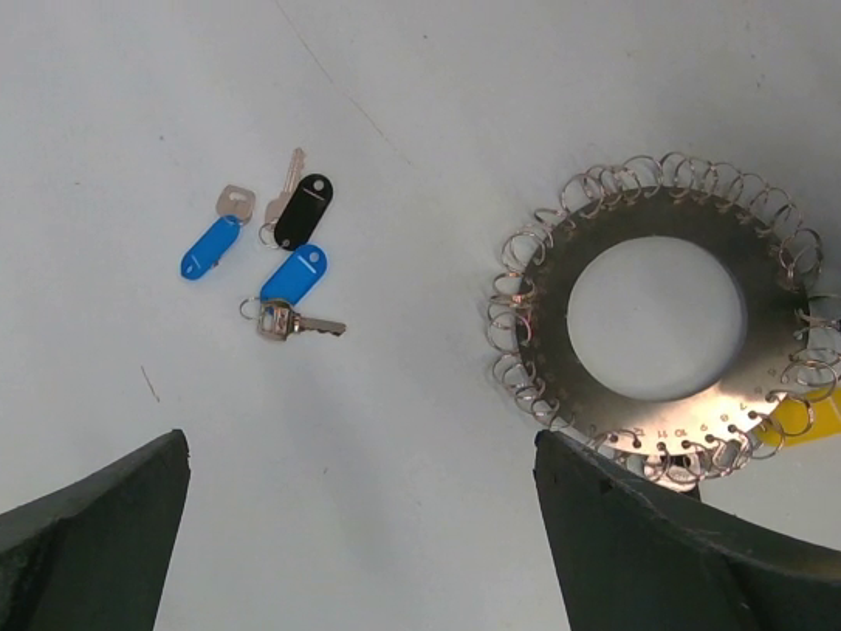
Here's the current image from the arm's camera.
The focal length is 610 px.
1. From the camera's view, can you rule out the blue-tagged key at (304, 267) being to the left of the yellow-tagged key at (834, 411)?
no
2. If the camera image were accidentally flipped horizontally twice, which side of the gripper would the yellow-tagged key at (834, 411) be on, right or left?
right
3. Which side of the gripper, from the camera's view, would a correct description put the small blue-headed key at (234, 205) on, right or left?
left
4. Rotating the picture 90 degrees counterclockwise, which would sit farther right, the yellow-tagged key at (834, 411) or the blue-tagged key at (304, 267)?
the yellow-tagged key
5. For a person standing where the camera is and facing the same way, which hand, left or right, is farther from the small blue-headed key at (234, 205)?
right
